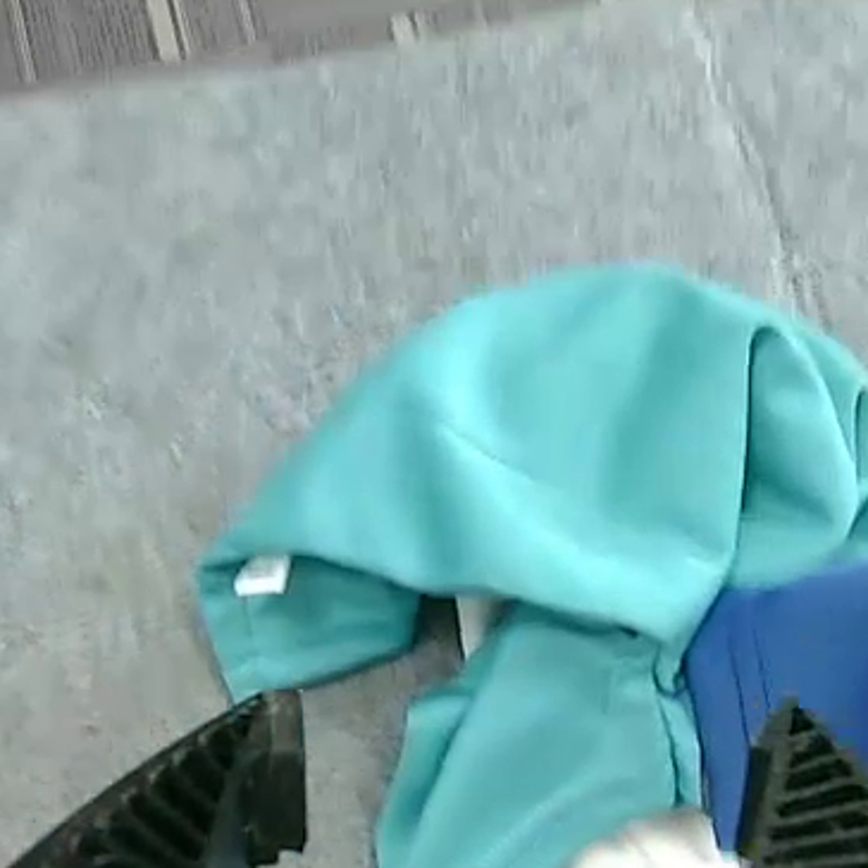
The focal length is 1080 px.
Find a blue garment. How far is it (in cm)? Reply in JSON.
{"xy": [599, 447], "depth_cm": 27.2}
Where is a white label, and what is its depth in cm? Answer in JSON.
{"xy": [265, 578], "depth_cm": 29.2}
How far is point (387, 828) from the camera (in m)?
0.284
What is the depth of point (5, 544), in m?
0.311
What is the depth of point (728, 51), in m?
0.352
